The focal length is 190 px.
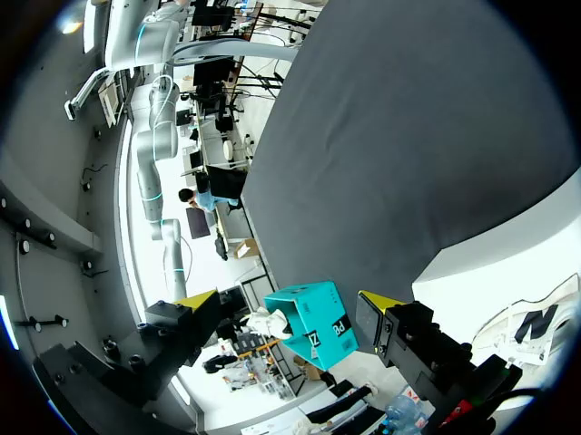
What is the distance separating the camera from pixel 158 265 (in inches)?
108.43

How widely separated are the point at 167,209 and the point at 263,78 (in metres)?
2.952

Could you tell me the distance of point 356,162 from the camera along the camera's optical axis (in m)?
0.413

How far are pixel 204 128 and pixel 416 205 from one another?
4583 millimetres

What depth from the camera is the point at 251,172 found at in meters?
1.038

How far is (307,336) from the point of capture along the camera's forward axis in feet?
2.751

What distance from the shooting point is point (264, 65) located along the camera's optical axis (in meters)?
1.970

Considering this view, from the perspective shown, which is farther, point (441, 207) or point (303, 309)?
point (303, 309)

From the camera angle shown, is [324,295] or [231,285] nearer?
[324,295]

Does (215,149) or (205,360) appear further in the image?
(215,149)

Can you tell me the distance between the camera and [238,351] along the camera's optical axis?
2.338m

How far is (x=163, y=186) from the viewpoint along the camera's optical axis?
3.184 metres

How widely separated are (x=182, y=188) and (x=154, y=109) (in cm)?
325.0

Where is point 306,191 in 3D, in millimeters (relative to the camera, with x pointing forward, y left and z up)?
(624, -57, 100)

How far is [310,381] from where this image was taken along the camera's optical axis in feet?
8.743

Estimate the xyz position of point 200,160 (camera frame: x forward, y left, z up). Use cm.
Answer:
(331.4, 172.5, 119.3)

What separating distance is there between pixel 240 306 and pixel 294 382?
7.086 ft

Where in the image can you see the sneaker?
(536,324)
